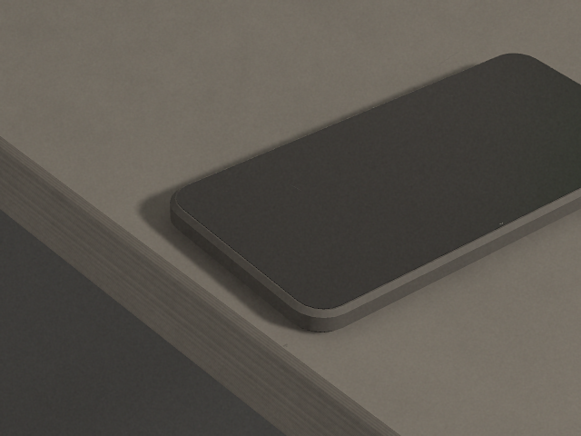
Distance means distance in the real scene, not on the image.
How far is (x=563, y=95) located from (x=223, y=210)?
0.437ft

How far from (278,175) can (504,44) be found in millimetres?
130

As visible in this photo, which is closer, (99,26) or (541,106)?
(541,106)

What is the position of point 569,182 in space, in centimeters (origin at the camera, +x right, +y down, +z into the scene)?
(8.7, -1.1, 52.0)

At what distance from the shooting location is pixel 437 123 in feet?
1.783

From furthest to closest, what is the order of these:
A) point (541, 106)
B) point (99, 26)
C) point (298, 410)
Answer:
point (99, 26), point (541, 106), point (298, 410)

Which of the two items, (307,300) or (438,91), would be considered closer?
(307,300)

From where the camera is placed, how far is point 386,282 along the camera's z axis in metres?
0.475

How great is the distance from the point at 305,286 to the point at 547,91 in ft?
0.452

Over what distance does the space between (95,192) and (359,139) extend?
8.5cm

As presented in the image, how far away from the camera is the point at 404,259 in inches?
19.04

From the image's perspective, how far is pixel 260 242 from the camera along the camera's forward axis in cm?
48.7

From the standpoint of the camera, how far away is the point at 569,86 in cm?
56.6

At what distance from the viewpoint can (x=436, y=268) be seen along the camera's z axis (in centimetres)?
48.4

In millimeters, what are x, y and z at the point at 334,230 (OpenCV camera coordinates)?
(13, 4, 493)

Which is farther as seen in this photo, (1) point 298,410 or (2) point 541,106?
(2) point 541,106

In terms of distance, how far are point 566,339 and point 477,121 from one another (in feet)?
0.330

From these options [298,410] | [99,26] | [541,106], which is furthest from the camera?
[99,26]

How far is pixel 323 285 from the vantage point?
0.472m

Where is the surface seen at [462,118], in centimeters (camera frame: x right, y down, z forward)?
(5.6, -3.2, 54.6)

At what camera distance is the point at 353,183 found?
20.20 inches

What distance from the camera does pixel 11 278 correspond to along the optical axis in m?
1.355
